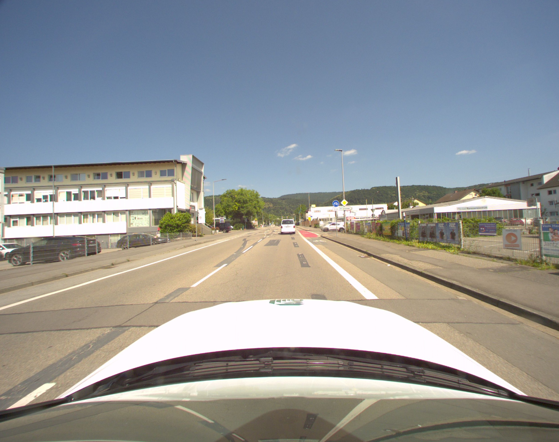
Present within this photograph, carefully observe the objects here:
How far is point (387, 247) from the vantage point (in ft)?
34.3

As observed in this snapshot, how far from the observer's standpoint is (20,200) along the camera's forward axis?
1220 inches

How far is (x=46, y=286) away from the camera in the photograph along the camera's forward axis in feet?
22.0

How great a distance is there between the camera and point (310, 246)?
1334 cm

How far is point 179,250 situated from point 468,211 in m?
52.0

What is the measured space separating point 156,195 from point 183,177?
4929 mm

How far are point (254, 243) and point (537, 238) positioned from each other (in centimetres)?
1404

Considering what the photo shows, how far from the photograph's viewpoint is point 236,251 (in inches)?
469

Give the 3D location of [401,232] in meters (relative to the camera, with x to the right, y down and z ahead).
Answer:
(6.89, 0.76, 12.16)

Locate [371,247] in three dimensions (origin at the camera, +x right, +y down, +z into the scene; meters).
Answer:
(4.50, 1.43, 10.73)

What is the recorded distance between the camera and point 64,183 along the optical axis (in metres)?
32.4

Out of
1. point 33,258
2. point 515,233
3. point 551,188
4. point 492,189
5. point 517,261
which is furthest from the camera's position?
point 492,189

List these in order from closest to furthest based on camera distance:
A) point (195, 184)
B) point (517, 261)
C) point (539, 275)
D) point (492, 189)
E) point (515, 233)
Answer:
point (539, 275) → point (517, 261) → point (515, 233) → point (195, 184) → point (492, 189)

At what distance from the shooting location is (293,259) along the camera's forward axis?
880cm

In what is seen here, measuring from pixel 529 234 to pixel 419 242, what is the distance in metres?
4.63

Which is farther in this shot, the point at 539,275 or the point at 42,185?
the point at 42,185

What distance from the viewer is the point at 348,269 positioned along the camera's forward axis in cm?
658

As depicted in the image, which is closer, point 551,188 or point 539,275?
point 539,275

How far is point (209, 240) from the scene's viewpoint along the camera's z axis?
23.7 metres

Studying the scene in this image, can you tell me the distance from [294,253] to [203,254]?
17.3 ft

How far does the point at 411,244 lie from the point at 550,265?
507 cm

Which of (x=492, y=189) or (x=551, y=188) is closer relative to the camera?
(x=551, y=188)

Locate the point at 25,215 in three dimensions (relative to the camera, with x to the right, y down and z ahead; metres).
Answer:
(-38.06, -0.60, 30.90)
